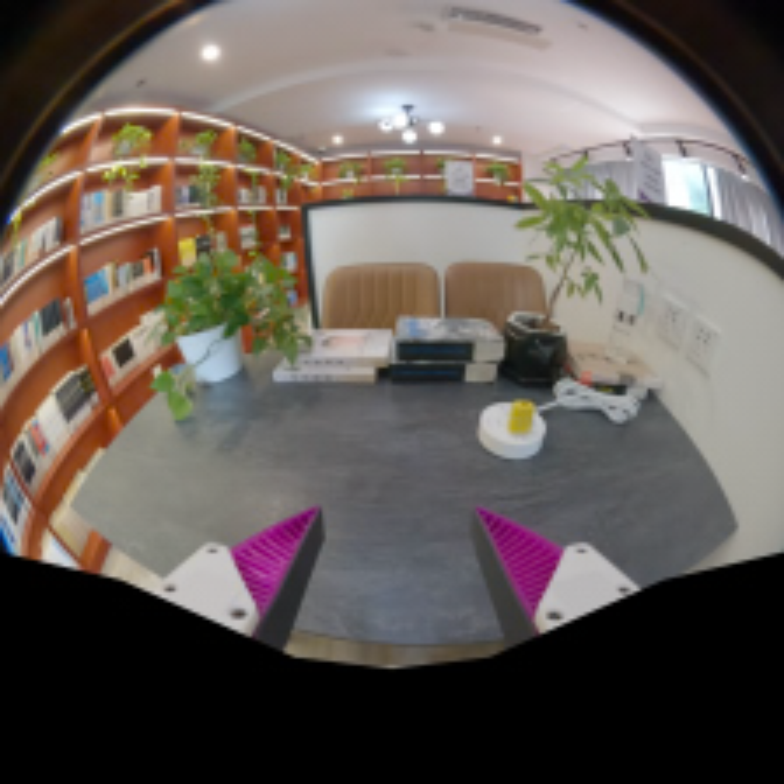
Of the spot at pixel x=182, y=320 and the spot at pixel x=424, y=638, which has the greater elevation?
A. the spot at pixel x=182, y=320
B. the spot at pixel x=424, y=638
A. the spot at pixel x=182, y=320
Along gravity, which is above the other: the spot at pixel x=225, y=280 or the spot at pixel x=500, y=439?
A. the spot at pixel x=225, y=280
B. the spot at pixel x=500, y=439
A. the spot at pixel x=225, y=280
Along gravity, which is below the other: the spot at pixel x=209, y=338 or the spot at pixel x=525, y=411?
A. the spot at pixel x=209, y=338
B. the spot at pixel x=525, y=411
B. the spot at pixel x=525, y=411
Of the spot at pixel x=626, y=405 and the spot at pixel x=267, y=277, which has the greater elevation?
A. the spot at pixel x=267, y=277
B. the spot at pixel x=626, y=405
A. the spot at pixel x=267, y=277
